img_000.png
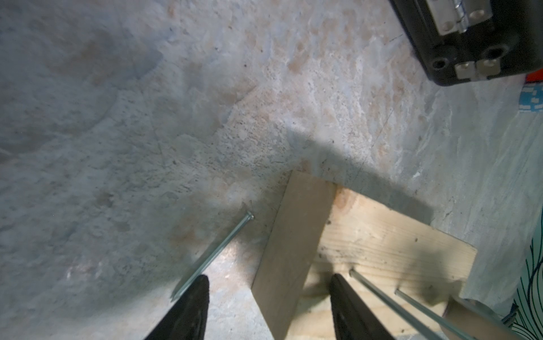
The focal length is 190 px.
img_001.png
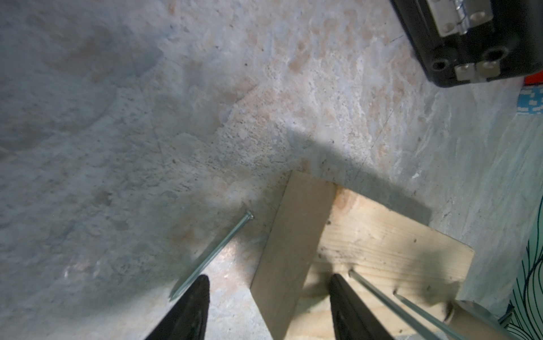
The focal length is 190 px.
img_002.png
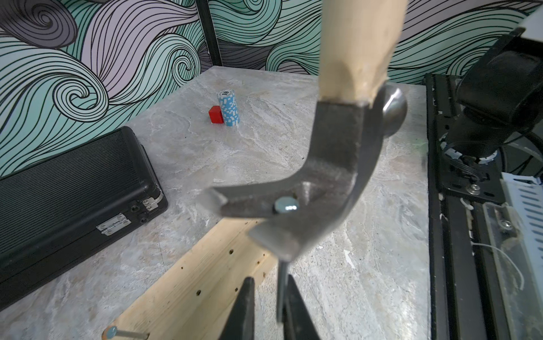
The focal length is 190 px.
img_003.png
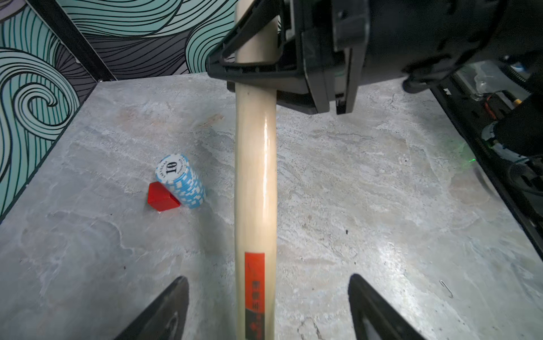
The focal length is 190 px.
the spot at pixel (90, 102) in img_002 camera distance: 0.507m
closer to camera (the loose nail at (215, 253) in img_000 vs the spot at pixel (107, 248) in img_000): the spot at pixel (107, 248) in img_000
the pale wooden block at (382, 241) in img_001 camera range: 0.104m
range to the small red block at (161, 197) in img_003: 0.261m
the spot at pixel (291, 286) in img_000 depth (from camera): 0.090m
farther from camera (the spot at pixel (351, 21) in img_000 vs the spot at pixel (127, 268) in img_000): the spot at pixel (351, 21) in img_000
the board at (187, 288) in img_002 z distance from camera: 0.201m
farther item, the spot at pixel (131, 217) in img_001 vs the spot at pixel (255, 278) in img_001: the spot at pixel (255, 278) in img_001
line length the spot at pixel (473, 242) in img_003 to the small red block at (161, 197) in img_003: 0.392m
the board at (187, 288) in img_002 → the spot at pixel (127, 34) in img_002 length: 0.666m
